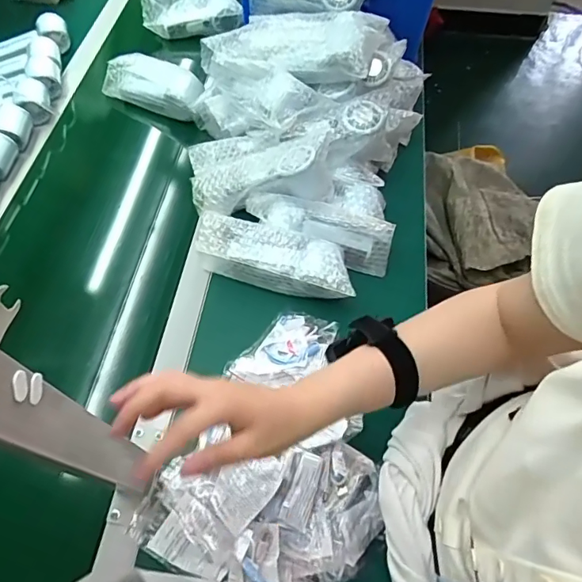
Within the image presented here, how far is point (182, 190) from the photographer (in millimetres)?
671

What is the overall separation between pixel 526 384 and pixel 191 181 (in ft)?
1.62

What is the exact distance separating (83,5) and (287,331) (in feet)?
3.03

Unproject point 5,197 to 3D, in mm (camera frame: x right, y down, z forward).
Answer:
(-464, -152, 722)

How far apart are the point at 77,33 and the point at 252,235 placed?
760 millimetres

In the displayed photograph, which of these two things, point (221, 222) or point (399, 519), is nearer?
point (399, 519)

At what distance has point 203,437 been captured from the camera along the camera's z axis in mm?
314

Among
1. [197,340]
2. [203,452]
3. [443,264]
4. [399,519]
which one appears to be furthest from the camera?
[443,264]

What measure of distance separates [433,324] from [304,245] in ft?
0.75

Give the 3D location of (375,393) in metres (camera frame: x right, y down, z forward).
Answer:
(0.066, 0.080, 0.374)

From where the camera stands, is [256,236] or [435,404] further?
[256,236]

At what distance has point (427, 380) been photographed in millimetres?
406

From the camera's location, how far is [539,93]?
1.94 meters

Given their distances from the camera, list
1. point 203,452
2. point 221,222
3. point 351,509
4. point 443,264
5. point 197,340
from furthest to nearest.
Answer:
point 443,264, point 197,340, point 221,222, point 351,509, point 203,452

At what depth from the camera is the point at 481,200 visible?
44.59 inches

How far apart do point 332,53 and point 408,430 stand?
1.632 ft

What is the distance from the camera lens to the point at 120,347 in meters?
0.61

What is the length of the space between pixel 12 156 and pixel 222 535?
64.4cm

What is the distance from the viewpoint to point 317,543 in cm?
47.1

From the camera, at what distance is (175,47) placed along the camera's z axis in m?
0.93

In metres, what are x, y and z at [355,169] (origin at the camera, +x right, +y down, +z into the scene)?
(0.092, -0.176, 0.655)

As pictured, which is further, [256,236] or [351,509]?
[256,236]

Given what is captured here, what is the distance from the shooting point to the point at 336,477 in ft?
1.62
